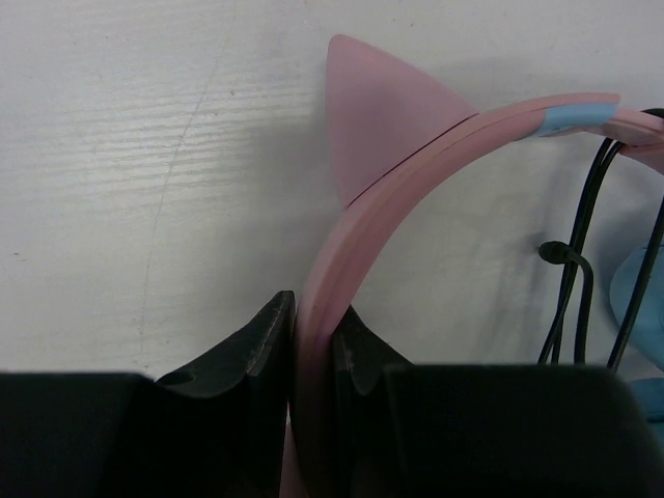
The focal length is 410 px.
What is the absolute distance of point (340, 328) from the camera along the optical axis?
0.347 ft

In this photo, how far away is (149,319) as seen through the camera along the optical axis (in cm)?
15.9

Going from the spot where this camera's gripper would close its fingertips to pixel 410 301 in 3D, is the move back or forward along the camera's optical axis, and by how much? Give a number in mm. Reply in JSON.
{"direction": "forward", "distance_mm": 23}

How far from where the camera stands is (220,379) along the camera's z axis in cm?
7.3

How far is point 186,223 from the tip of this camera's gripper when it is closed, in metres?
0.06

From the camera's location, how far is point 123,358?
6.35 inches

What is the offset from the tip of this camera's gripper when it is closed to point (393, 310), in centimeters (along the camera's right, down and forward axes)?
(3.3, 0.7, 2.3)

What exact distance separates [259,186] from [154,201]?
1.55 inches

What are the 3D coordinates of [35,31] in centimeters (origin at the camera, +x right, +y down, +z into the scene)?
(-9.7, -7.4, 13.3)

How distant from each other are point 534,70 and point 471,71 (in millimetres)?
26

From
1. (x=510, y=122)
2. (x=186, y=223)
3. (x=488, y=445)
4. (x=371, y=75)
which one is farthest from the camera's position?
(x=186, y=223)

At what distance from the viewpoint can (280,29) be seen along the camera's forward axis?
0.468 feet

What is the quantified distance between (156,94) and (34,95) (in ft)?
0.13

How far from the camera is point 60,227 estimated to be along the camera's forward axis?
148 mm

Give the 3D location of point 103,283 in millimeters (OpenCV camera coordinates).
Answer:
(-86, 11, 154)

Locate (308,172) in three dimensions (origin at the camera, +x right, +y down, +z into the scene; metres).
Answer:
(-0.007, -0.031, 0.155)

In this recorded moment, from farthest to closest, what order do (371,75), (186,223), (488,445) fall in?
(186,223)
(371,75)
(488,445)

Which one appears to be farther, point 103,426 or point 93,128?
point 93,128

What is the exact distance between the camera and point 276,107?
5.84 inches

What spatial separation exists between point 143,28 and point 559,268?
19.0cm

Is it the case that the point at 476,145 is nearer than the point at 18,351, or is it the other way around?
the point at 476,145

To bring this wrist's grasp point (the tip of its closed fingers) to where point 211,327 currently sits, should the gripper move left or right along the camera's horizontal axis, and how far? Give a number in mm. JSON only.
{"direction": "left", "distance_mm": 42}

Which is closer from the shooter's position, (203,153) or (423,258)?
(203,153)

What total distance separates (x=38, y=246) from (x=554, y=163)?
0.20 metres

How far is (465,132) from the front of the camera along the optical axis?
0.357 ft

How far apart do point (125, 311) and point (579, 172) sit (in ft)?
0.64

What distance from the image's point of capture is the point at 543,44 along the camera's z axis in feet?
0.51
